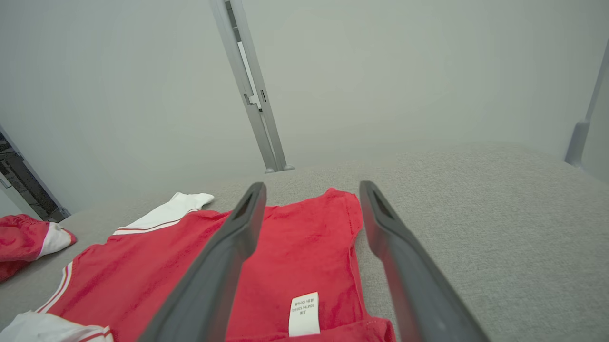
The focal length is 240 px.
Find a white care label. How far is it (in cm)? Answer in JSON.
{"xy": [303, 326], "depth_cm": 18.9}
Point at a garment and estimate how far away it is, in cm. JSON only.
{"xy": [123, 274], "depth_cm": 31.0}
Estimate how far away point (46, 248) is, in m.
0.38
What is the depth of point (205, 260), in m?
0.07
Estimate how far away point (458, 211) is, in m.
0.28
